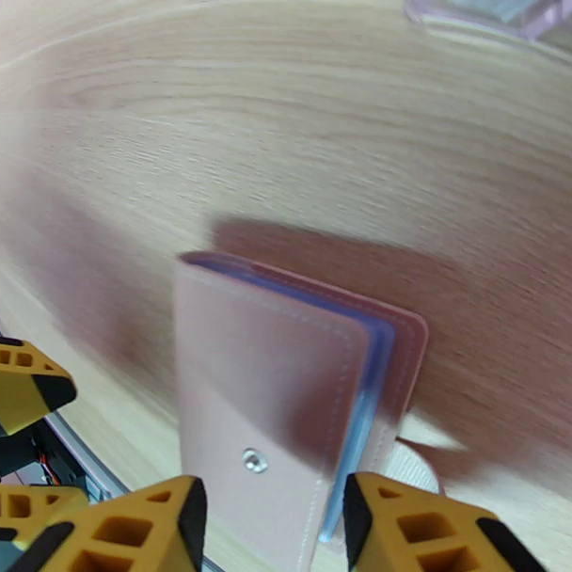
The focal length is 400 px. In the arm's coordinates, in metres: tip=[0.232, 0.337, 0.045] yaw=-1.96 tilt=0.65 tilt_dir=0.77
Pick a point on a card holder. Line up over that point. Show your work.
Card holder: at (297, 368)
Where the gripper would land: (303, 467)
Gap right in the picture ≈ -0.003 m
Gap up in the picture ≈ 0.029 m
Picture right, in the arm's axes = (cos(yaw), sin(yaw)) = (cos(-1.96), sin(-1.96)) = (-0.379, -0.925)
Picture up, in the arm's axes = (-sin(yaw), cos(yaw)) = (0.925, -0.379)
Move = gap right · picture right + gap up · picture up = -0.003 · (-0.379, -0.925) + 0.029 · (0.925, -0.379) = (0.028, -0.008) m
Goal = tip + move = (0.232, 0.337) + (0.028, -0.008) = (0.260, 0.329) m
Length of the move = √(0.028² + (-0.008)²) = 0.029 m
Lined up to begin with (within 0.02 m)? 0.029 ≥ 0.02, so no
